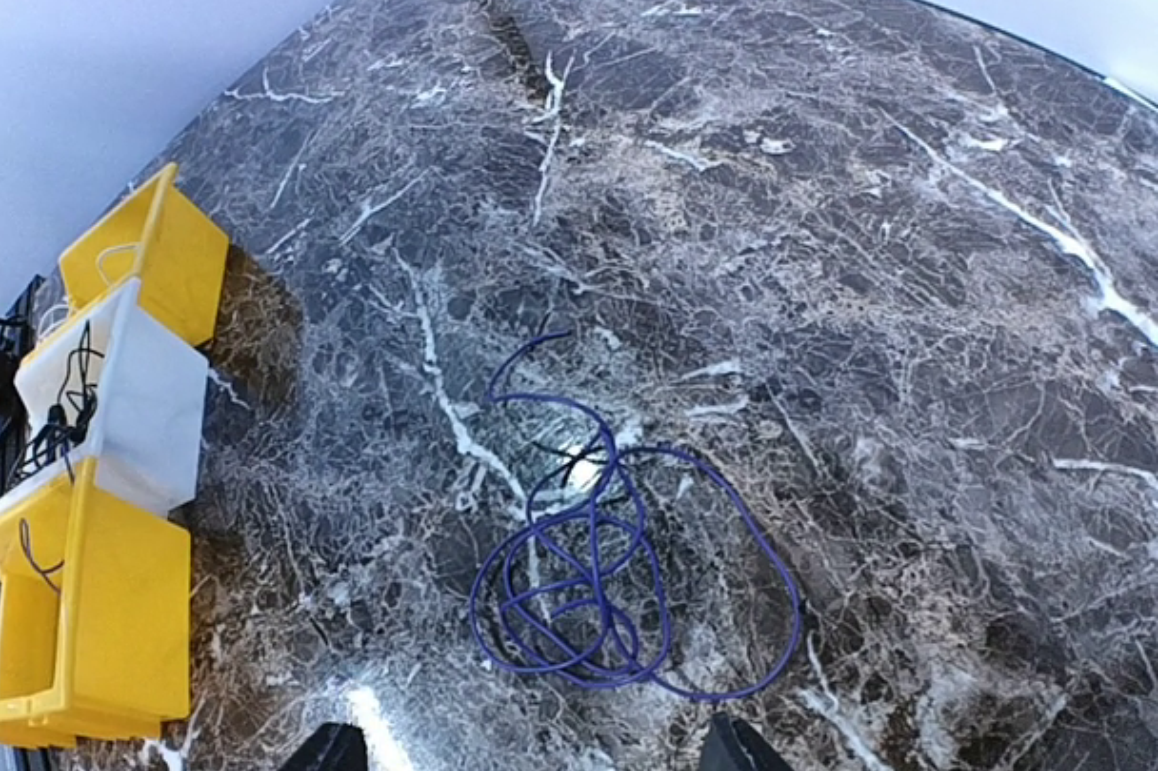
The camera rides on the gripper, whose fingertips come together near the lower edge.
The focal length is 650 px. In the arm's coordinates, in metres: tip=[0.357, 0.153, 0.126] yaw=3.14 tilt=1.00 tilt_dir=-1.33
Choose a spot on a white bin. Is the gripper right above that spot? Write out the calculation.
White bin: pixel (143, 433)
Where the gripper would land: (664, 754)
Gap right in the picture ≈ -0.247 m
Gap up in the picture ≈ 0.145 m
Picture right, in the arm's axes = (cos(yaw), sin(yaw)) = (cos(3.14), sin(3.14)) = (-1.000, 0.002)
Picture up, in the arm's axes = (-sin(yaw), cos(yaw)) = (-0.002, -1.000)
Move = gap right × picture right + gap up × picture up = -0.247 × (-1.000, 0.002) + 0.145 × (-0.002, -1.000) = (0.247, -0.145) m
New position = tip + move = (0.357, 0.153) + (0.247, -0.145) = (0.604, 0.008) m
Length of the move = √(0.247² + (-0.145)²) = 0.286 m
Lined up (within 0.02 m)? 0.286 ≥ 0.02, so no
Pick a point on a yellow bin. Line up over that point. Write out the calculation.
Yellow bin: pixel (157, 238)
Where the gripper would land: (664, 754)
Gap right in the picture ≈ -0.270 m
Gap up in the picture ≈ 0.276 m
Picture right, in the arm's axes = (cos(yaw), sin(yaw)) = (cos(3.14), sin(3.14)) = (-1.000, 0.002)
Picture up, in the arm's axes = (-sin(yaw), cos(yaw)) = (-0.002, -1.000)
Move = gap right × picture right + gap up × picture up = -0.270 × (-1.000, 0.002) + 0.276 × (-0.002, -1.000) = (0.269, -0.277) m
New position = tip + move = (0.357, 0.153) + (0.269, -0.277) = (0.626, -0.124) m
Length of the move = √(0.269² + (-0.277)²) = 0.386 m
Lined up before moving (within 0.02 m)? 0.386 ≥ 0.02, so no
